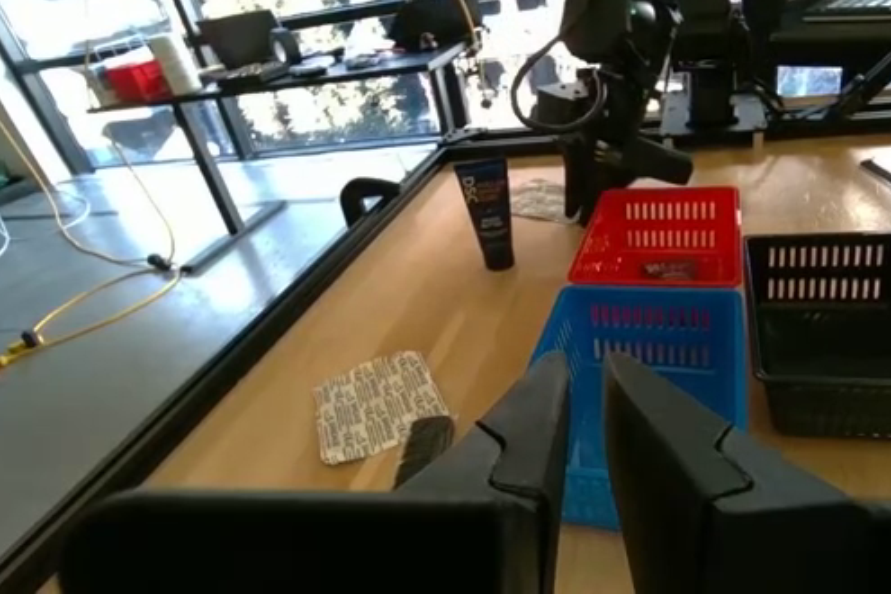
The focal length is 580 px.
**Question:** Determine how far the end effector tips are from the upright dark tube. Answer in cm. Use a full sentence.
**Answer:** The upright dark tube lies roughly 42.2 cm from the fingertips.

